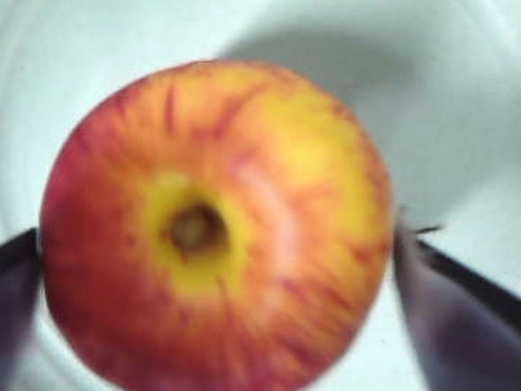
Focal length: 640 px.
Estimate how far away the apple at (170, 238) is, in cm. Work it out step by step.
Actual size ≈ 6.3 cm
Edge pixels: (43, 248), (392, 222)
Size in the image = √((392 − 43)² + (248 − 222)²) = 350 px
Distance from the camera = focal length × actual size ÷ size in the image = 640 × 6.3 ÷ 350 = 11.5 cm
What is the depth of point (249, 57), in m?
0.17
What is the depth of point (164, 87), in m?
0.12
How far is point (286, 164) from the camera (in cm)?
10.7
